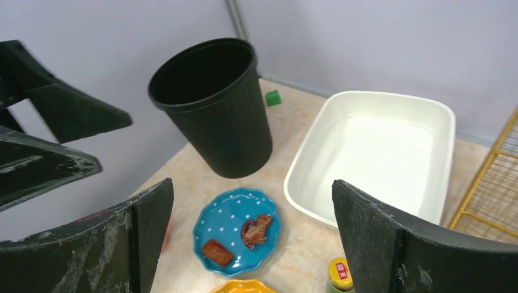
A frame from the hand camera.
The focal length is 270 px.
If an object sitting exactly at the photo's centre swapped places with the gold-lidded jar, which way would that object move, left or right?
right
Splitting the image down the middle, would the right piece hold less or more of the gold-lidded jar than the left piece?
more
